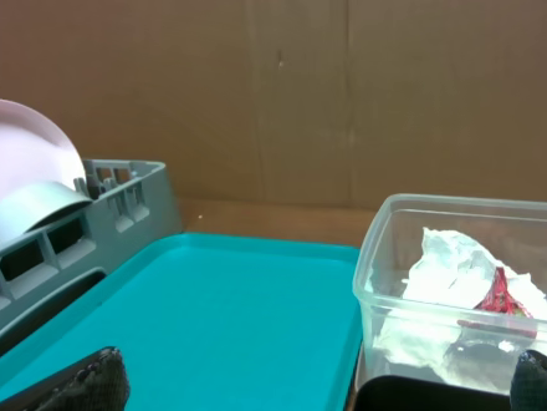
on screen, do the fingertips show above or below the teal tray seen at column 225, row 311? Below
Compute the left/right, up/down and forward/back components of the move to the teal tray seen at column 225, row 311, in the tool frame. 9.7 centimeters left, then 18.7 centimeters down, then 27.0 centimeters forward
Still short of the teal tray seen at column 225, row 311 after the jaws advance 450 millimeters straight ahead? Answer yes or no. No
